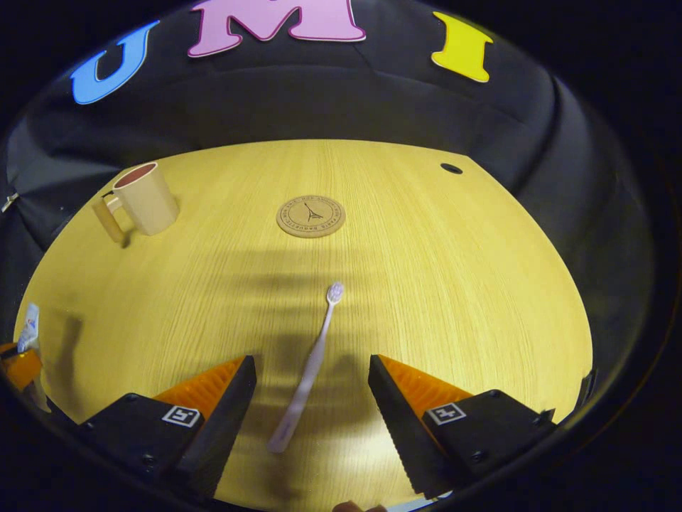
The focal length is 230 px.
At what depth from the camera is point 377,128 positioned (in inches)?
19.46

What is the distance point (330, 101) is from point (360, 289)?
48.0 centimetres

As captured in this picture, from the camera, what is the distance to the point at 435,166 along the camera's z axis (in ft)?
1.581

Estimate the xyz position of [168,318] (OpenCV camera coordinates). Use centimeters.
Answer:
(-18.3, 7.7, 18.6)

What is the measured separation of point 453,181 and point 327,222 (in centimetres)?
33.2

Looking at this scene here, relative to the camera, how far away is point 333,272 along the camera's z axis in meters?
0.252

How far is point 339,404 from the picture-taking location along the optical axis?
156 mm

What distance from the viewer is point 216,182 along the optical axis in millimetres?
368

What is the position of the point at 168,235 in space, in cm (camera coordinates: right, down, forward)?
(-25.3, -3.7, 26.6)

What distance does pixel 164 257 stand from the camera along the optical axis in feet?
0.788

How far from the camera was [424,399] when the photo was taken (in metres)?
0.088

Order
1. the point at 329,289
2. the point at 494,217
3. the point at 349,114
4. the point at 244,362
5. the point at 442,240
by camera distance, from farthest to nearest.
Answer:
the point at 349,114 > the point at 494,217 > the point at 442,240 > the point at 329,289 > the point at 244,362

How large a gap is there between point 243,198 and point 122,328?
0.285 metres

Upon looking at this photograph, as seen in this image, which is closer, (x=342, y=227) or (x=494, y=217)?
(x=342, y=227)

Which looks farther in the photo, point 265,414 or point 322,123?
point 322,123

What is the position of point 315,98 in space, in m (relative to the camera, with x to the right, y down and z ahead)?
(-0.039, -0.410, 0.402)

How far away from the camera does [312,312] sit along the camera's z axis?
0.216 meters

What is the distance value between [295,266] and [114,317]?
25.2cm

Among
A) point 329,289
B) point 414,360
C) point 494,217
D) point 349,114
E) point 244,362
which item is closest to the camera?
point 244,362

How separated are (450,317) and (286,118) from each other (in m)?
0.557

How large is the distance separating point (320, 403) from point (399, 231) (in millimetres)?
253

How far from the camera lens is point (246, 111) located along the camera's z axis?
403 millimetres

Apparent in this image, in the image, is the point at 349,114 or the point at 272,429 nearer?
the point at 272,429
